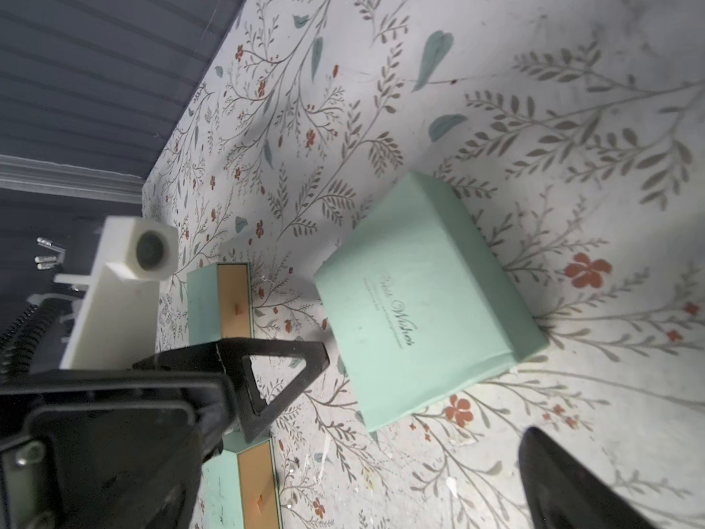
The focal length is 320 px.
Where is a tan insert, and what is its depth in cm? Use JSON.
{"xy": [254, 462], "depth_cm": 29.6}
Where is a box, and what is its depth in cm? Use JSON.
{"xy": [432, 322], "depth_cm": 14.3}
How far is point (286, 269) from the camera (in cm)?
29.4
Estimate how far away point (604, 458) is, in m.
0.13
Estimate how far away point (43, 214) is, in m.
0.64
